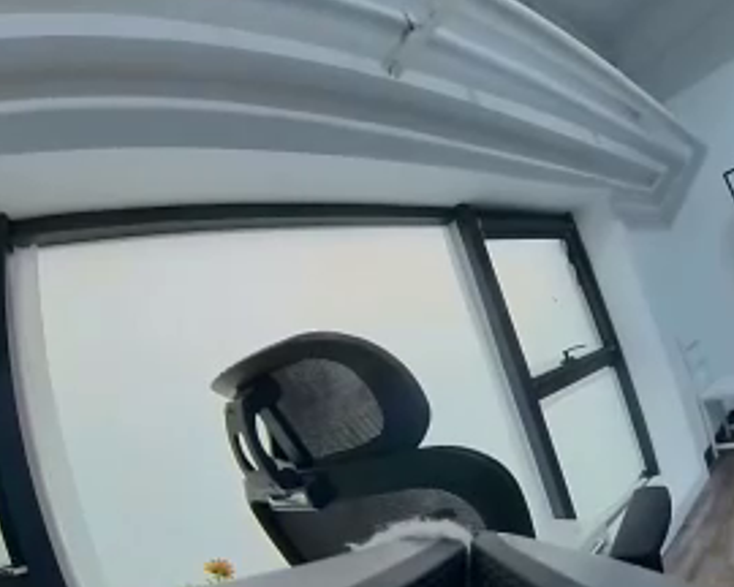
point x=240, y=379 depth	0.49 m.
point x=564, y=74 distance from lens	1.40 m.
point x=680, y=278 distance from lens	2.31 m.
